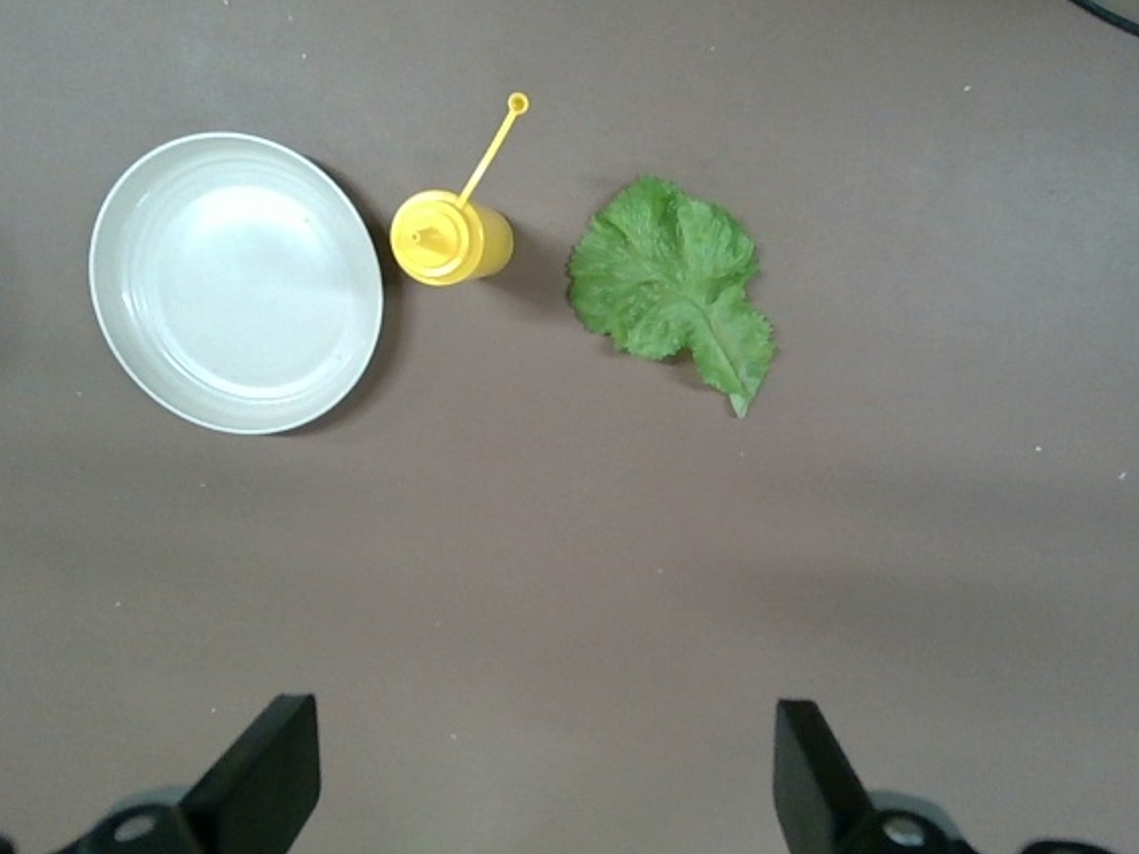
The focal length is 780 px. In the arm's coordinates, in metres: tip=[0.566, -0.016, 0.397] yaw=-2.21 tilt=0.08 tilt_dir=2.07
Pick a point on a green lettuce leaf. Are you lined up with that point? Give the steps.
Green lettuce leaf: at (665, 263)
Where the gripper would land: (603, 411)
Offset right in the picture ≈ 0.043 m
Offset up in the picture ≈ 0.102 m
Picture right, in the arm's axes = (cos(yaw), sin(yaw)) = (cos(-2.21), sin(-2.21)) = (-0.597, -0.803)
Picture up, in the arm's axes = (-sin(yaw), cos(yaw)) = (0.803, -0.597)
Move = offset right * picture right + offset up * picture up = 0.043 * (-0.597, -0.803) + 0.102 * (0.803, -0.597) = (0.056, -0.095) m
New position = tip + move = (0.566, -0.016) + (0.056, -0.095) = (0.622, -0.111) m
Distance to move = sqrt(0.056^2 + (-0.095)^2) = 0.110 m
Lined up (within 0.02 m)? 0.110 >= 0.02, so no
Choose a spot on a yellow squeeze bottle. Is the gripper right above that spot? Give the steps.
Yellow squeeze bottle: at (449, 239)
Where the gripper would land: (603, 411)
Offset right in the picture ≈ -0.070 m
Offset up in the picture ≈ 0.111 m
Picture right, in the arm's axes = (cos(yaw), sin(yaw)) = (cos(-2.21), sin(-2.21)) = (-0.597, -0.803)
Picture up, in the arm's axes = (-sin(yaw), cos(yaw)) = (0.803, -0.597)
Move = offset right * picture right + offset up * picture up = -0.070 * (-0.597, -0.803) + 0.111 * (0.803, -0.597) = (0.131, -0.010) m
New position = tip + move = (0.566, -0.016) + (0.131, -0.010) = (0.697, -0.026) m
Distance to move = sqrt(0.131^2 + (-0.010)^2) = 0.131 m
Lined up (within 0.02 m)? 0.131 >= 0.02, so no
